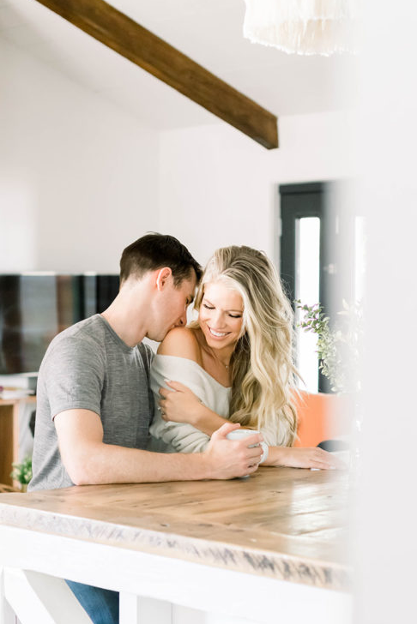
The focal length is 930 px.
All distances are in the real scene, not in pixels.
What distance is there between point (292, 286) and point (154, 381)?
5.04 m

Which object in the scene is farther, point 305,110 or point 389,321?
point 305,110

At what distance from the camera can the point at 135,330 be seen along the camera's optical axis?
205 centimetres

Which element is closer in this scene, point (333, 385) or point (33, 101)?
point (333, 385)

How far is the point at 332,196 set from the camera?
682mm

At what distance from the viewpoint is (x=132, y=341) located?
6.74 feet

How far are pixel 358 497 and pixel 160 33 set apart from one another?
5.86 metres

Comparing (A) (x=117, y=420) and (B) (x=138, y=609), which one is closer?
(B) (x=138, y=609)

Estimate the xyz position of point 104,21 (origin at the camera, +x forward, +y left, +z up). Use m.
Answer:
(5.93, 0.66, 1.83)

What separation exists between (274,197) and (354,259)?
6.68 m

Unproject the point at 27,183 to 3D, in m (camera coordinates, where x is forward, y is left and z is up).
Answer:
(6.70, 1.30, 0.92)

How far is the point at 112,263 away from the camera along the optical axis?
7.32m

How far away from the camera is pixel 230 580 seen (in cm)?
114

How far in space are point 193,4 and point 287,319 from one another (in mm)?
4059

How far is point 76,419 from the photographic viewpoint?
170 cm

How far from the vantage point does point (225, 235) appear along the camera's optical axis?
7.50 meters

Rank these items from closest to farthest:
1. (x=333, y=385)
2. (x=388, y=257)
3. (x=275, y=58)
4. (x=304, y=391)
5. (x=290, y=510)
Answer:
1. (x=388, y=257)
2. (x=290, y=510)
3. (x=333, y=385)
4. (x=304, y=391)
5. (x=275, y=58)

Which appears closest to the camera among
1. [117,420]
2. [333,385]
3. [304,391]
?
[333,385]

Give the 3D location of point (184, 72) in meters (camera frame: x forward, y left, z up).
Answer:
(6.42, 0.17, 1.64)

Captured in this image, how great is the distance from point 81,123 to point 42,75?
476mm

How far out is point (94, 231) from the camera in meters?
7.19

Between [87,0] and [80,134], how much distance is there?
1449mm

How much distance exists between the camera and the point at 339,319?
3.97 ft
